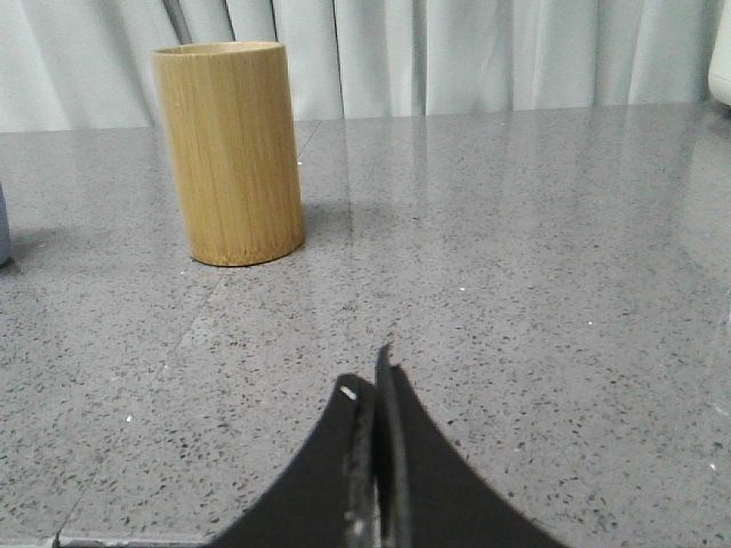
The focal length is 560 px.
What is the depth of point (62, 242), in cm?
42.3
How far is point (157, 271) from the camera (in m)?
0.370
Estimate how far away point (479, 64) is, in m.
0.716
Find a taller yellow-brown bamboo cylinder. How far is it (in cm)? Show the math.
Pixel: (230, 152)
Endpoints: (171, 160), (295, 146)
Size in pixels = sqrt((295 - 171)**2 + (160 - 146)**2) = 125 px
Physical size ~ 7.6 cm
Distance from the camera = focal length * physical size / size in pixels = 560 * 7.6 / 125 = 34.0 cm
